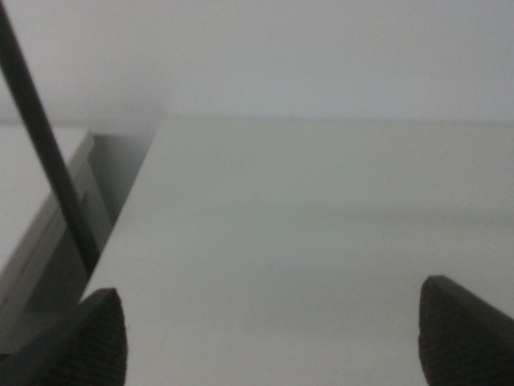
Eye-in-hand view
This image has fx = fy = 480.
Prompt: If I wanted my jaws lined up with the thin dark pole at x=36, y=122, how far would I slide sideways?
Response: Around 0.175 m left.

Prompt: Is the thin dark pole at x=36, y=122 beyond where the jaws end up after a 0.19 m advance along their pointing direction? Return a boolean.
Response: true

